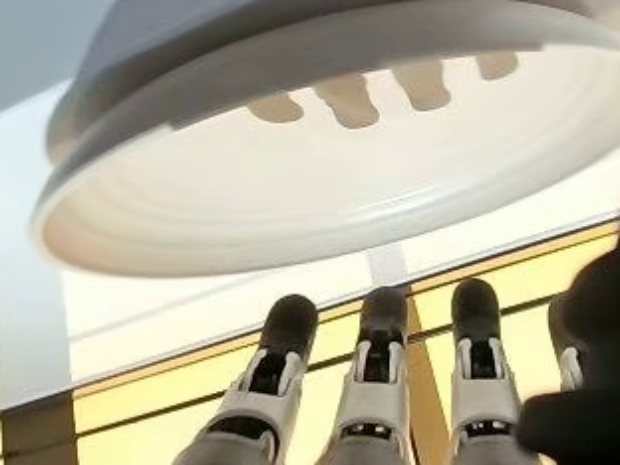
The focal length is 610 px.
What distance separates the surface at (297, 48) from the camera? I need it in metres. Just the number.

0.129

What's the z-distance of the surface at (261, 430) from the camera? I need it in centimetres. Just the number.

10.9

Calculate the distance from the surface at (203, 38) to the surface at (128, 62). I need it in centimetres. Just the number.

2.1

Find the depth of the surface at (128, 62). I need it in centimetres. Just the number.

15.8

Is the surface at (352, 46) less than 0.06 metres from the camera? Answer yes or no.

No.

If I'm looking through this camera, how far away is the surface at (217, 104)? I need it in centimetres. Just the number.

12.9

